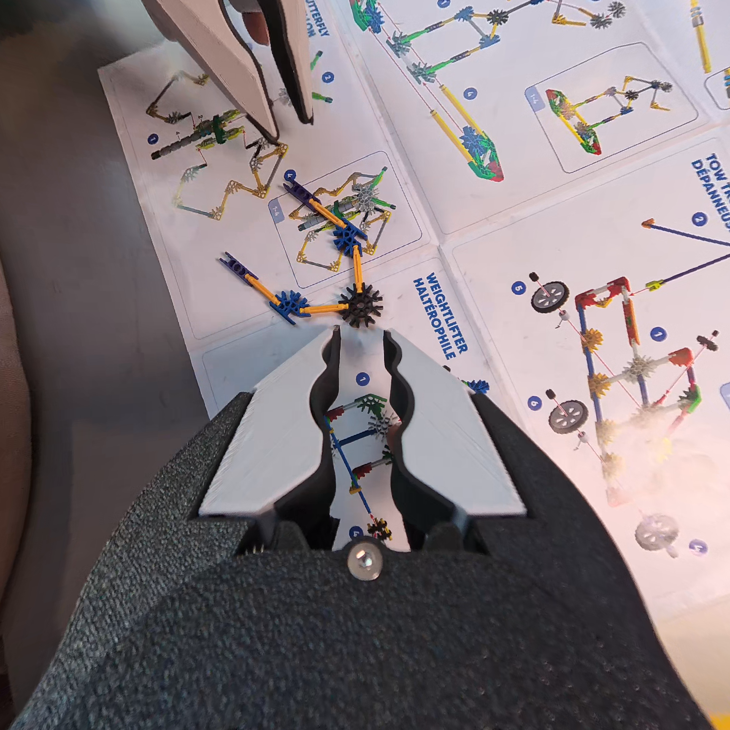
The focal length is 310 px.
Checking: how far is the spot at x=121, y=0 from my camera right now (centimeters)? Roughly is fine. 19 cm.
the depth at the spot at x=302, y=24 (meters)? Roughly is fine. 0.13 m.
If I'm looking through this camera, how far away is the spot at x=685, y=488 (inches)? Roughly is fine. 5 in.
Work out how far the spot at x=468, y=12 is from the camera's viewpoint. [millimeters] 168 mm.
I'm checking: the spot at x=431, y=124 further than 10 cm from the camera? Yes.
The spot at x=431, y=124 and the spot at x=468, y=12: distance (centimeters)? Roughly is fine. 7 cm.
